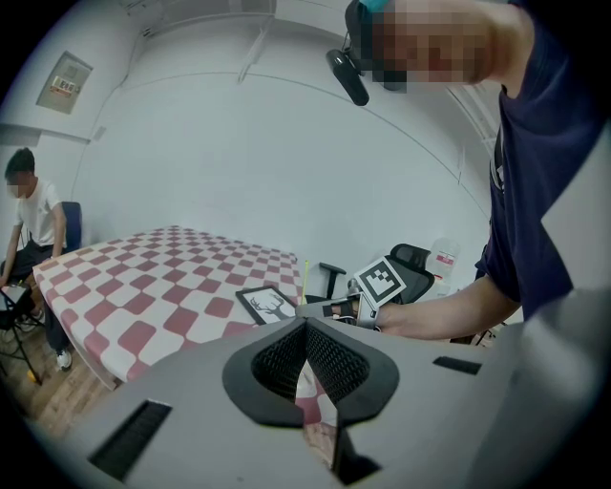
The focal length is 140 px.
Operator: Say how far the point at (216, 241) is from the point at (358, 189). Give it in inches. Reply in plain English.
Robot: Roughly 44.0 inches.
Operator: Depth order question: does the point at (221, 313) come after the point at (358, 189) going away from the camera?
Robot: no
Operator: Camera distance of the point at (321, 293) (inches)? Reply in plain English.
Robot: 48.9 inches, roughly.
